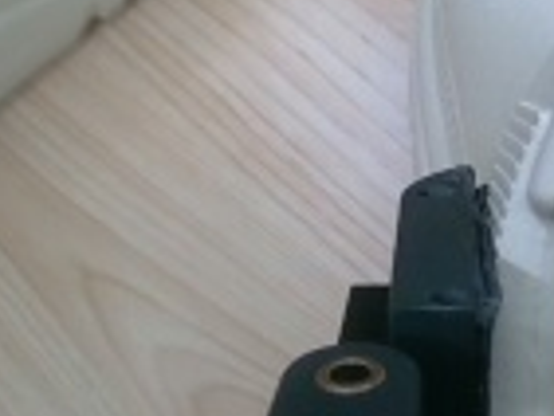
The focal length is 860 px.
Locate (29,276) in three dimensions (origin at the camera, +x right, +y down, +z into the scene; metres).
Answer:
(-0.062, 0.018, 0.239)

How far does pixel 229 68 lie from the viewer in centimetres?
24.4

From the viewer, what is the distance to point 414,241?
0.293 ft

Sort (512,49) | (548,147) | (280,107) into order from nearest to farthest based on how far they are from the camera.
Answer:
(548,147)
(512,49)
(280,107)

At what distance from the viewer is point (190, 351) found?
0.214 m

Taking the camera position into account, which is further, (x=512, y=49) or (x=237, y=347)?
(x=237, y=347)

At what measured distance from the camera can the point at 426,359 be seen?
3.07 inches

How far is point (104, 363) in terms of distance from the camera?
0.221 metres

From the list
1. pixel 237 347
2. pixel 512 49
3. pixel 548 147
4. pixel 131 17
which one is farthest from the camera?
pixel 131 17

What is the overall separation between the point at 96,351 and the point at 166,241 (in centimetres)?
3.1

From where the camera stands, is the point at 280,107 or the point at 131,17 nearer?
the point at 280,107

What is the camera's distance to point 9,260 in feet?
0.798

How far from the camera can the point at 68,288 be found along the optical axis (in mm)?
233

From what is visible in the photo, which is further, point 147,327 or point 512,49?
point 147,327

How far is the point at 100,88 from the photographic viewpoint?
0.257 m

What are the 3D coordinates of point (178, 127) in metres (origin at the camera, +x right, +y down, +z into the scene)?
(-0.025, -0.022, 0.242)

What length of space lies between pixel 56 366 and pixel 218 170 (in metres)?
0.062

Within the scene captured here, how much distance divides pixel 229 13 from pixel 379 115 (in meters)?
0.059

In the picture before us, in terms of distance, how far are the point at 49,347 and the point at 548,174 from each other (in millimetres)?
172

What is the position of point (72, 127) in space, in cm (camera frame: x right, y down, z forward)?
(-5.5, -2.3, 25.4)

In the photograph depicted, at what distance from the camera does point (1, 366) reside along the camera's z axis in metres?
0.231

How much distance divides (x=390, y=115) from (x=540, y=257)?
140mm
